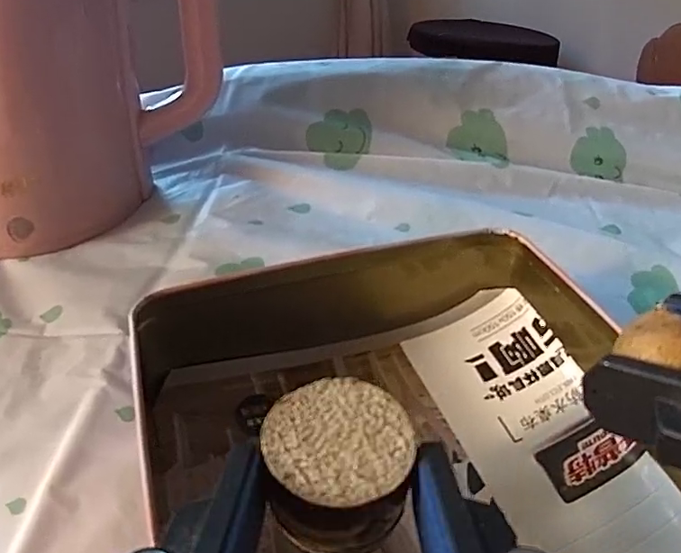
camera distance pixel (323, 100) minus pixel (26, 95): 127 millimetres
lens-to-pixel (526, 23) distance: 2198 millimetres
front-most of pixel (268, 312), pixel (455, 175): pixel (268, 312)
pixel (413, 548) distance from lens: 148 millimetres
est. distance pixel (26, 95) to pixel (353, 146): 210 millimetres
pixel (353, 146) depth from viewpoint: 364 millimetres
